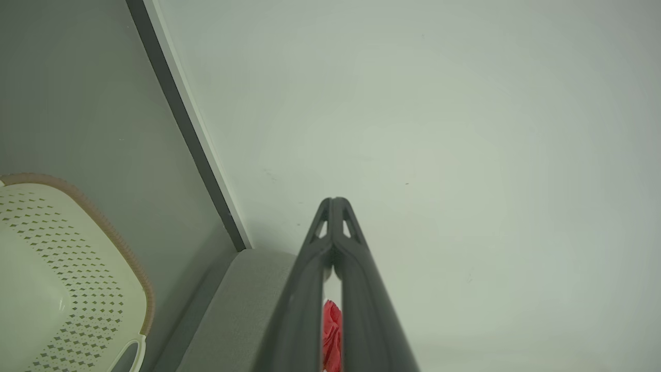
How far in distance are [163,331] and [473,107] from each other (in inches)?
35.03

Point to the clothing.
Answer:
(330, 325)

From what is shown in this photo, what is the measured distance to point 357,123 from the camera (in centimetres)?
60.0

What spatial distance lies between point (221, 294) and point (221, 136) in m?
0.41

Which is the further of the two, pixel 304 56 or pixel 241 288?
pixel 241 288

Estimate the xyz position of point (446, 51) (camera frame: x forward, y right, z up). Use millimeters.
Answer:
(509, 236, 301)

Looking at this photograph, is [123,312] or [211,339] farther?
[211,339]

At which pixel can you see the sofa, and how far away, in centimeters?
(242, 310), 60.3 centimeters

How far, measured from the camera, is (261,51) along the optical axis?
20.56 inches

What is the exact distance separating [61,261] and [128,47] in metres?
0.46

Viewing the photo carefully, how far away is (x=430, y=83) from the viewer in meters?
0.54

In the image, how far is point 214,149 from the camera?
648 millimetres

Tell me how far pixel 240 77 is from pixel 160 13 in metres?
0.20

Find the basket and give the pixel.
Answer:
(114, 240)

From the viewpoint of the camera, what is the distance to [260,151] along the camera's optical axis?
2.124 ft

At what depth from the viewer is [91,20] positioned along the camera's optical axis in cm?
42.5

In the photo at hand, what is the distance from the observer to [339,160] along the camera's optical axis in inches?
25.79

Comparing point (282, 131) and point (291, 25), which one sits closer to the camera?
point (291, 25)

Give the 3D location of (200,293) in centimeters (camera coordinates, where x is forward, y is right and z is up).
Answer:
(69.5, -37.8, -27.6)

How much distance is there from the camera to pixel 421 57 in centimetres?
51.9
